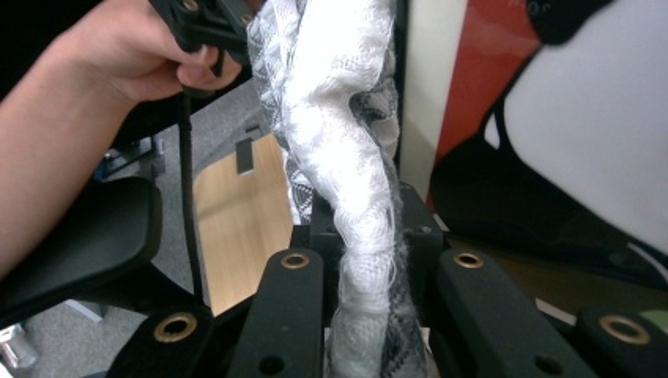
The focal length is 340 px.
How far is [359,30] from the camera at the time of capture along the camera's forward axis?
0.234 ft

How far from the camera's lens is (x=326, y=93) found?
2.94 inches

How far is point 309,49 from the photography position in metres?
0.073

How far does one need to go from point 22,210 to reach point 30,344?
52.28 inches

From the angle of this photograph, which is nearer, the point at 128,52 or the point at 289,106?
the point at 289,106

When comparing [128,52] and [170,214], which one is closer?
[128,52]

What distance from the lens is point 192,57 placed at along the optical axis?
18.3cm

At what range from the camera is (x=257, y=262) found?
13.33 inches

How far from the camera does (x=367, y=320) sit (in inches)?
2.78

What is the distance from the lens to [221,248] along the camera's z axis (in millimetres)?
360

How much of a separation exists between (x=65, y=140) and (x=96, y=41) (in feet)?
0.275

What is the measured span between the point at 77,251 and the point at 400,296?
0.300m

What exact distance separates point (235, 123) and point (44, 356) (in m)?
1.022

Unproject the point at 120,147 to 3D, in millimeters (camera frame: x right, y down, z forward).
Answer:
(-935, -183, 1497)

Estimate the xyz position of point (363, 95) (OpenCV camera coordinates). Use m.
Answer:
(0.007, -0.022, 0.081)

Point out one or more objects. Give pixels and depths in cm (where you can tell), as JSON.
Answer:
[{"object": "bunched cloth", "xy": [339, 101], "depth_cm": 7.7}, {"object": "board", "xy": [591, 118]}]

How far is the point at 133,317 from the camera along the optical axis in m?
1.097
